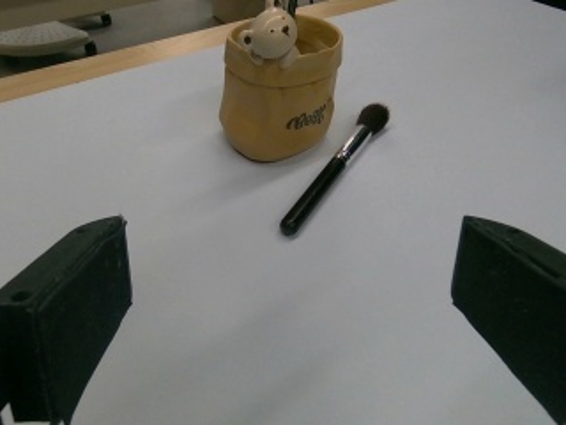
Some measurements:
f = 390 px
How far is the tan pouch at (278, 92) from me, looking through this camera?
It's roughly 24.1 centimetres from the lens.
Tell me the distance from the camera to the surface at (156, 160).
It's about 27.5 centimetres away.
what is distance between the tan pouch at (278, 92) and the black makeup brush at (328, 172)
approx 6.2 centimetres
